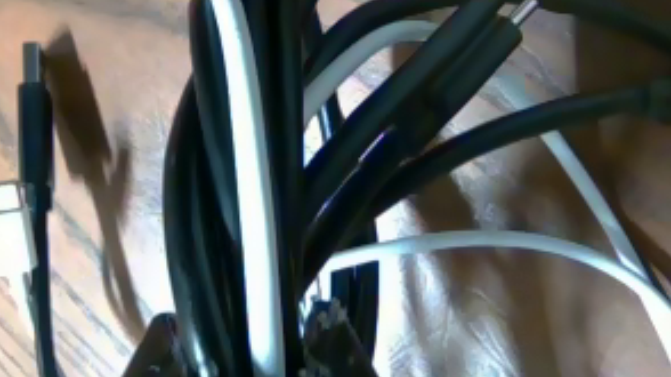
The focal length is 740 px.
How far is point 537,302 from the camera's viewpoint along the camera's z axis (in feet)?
0.515

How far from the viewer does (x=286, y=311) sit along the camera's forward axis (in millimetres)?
80

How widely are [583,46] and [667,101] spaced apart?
0.029 metres

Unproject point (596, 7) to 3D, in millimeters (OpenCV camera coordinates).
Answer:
(45, -32, 136)

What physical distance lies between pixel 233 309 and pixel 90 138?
0.125 m

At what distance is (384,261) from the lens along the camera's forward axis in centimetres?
16.7

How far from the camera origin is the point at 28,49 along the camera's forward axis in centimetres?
19.1

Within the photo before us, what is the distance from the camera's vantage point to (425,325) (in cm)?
16.5

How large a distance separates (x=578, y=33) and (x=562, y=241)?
4.0cm

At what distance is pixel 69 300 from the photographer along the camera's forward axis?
0.200m

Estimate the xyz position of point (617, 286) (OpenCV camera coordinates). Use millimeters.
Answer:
(52, 18, 151)

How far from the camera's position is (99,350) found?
0.650ft

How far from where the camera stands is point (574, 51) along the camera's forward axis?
5.84 inches

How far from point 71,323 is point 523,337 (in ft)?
0.387

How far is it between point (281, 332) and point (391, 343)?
0.093m

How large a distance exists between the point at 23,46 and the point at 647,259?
0.515ft

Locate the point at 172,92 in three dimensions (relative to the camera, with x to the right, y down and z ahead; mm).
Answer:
(-41, -24, 180)

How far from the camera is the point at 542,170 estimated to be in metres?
0.153
